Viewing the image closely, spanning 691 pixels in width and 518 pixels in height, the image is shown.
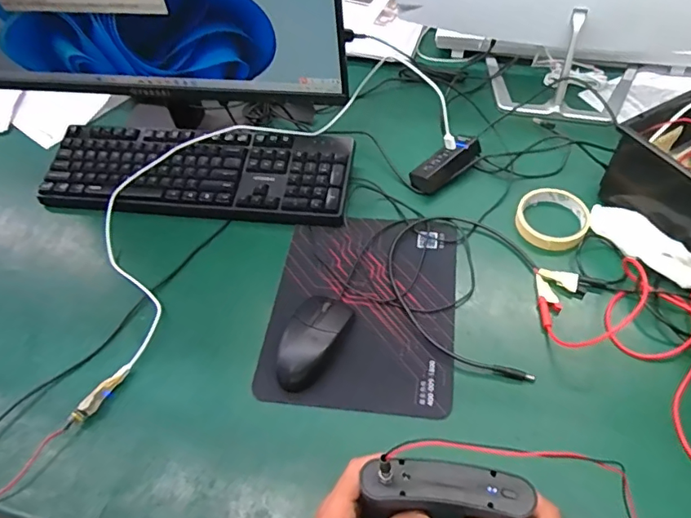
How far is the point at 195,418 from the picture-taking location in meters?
0.54

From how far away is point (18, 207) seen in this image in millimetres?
761

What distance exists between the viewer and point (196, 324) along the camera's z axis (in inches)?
23.79

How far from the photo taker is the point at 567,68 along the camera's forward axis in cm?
73.2

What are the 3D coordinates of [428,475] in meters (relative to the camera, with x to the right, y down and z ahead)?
(0.064, 0.165, 0.381)

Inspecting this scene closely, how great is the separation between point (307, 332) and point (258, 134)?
333 mm

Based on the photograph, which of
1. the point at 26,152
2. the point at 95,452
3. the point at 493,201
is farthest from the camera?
the point at 26,152

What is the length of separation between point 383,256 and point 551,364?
0.23 metres

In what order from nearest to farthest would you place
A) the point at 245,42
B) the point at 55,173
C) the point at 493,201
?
the point at 245,42 → the point at 493,201 → the point at 55,173

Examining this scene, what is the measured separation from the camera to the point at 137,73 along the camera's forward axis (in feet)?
2.23

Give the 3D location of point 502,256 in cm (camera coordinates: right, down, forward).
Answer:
(19.9, -0.3, 62.3)

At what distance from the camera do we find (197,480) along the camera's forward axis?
1.619 ft

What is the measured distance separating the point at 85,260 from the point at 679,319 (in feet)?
2.46

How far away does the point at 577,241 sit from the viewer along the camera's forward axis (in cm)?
61.6

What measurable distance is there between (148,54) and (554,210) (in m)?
0.56

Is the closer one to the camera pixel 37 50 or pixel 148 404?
pixel 148 404

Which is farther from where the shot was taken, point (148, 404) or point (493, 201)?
point (493, 201)

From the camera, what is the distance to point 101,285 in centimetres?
64.5

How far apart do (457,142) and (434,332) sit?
0.28 metres

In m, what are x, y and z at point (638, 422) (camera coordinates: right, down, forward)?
(0.295, 0.164, 0.494)

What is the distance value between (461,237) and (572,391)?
0.23m

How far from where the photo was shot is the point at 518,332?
1.835 ft
